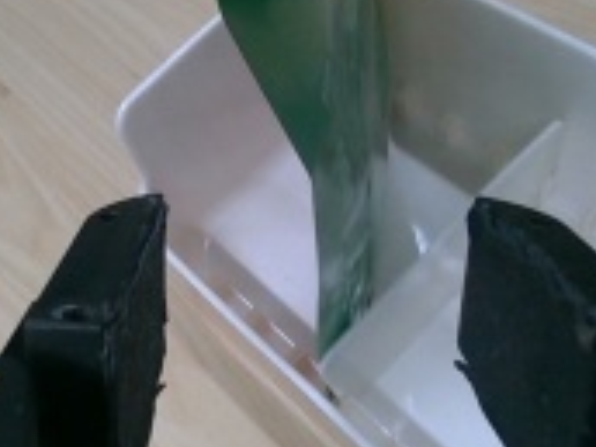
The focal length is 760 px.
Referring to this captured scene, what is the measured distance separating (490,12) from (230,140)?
0.405 feet

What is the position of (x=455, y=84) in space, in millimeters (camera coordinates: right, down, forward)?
(65, -58, 319)

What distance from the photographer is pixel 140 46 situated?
0.424 meters

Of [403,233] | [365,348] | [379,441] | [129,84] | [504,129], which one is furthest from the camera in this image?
[129,84]

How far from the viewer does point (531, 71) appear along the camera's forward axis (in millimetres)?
281

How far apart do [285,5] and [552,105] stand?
0.588 ft

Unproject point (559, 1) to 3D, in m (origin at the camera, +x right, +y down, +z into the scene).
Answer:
(0.131, -0.112, 0.384)

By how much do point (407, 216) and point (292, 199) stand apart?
0.175 feet

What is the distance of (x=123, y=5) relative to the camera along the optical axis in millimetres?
443

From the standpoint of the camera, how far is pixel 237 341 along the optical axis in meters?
0.330

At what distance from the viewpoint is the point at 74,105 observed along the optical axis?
0.413 metres

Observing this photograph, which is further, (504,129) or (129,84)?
(129,84)

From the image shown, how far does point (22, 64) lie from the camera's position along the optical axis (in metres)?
0.437

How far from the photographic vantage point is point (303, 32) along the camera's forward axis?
0.144m

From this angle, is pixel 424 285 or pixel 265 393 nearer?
pixel 424 285

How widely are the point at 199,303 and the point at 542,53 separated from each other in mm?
177

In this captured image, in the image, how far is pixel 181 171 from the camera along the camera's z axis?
32.4 centimetres

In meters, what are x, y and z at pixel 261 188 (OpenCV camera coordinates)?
(-0.018, -0.017, 0.361)

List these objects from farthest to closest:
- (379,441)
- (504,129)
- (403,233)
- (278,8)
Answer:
(403,233) > (504,129) > (379,441) > (278,8)

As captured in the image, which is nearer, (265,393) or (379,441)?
(379,441)

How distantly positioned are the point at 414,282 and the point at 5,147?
10.00 inches

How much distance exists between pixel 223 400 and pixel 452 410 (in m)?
0.093

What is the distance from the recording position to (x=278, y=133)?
35.9cm
